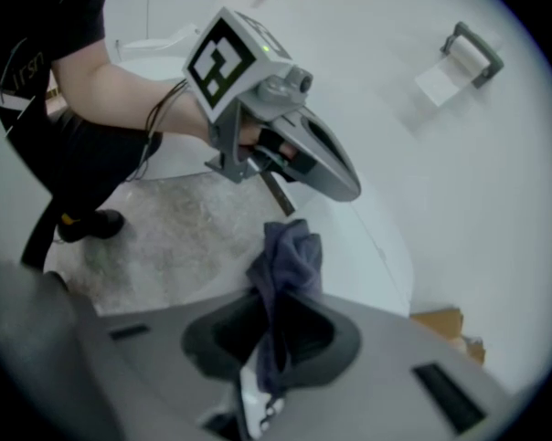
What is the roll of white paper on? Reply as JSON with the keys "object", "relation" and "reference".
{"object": "roll of white paper", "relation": "on", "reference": "grey holder"}
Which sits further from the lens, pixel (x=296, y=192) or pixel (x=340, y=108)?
Pixel (x=296, y=192).
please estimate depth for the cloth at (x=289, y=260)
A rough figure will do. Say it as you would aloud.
Eleven centimetres.
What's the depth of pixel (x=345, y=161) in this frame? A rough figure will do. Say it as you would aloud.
Eleven centimetres.
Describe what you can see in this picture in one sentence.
A person in dark clothes holds a grey hand-held gripper with a black-and-white marker cube on it, while a dark cloth is in the near gripper's jaws and a paper roll hangs on a pale wall.
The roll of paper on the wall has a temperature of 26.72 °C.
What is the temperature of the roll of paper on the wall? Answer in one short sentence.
The roll of paper is at 26.72 °C.
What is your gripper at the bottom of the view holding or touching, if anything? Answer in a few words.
A dark bluish cloth
